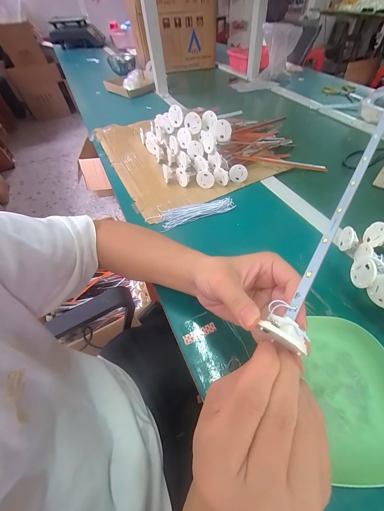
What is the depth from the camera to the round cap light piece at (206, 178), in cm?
44.5
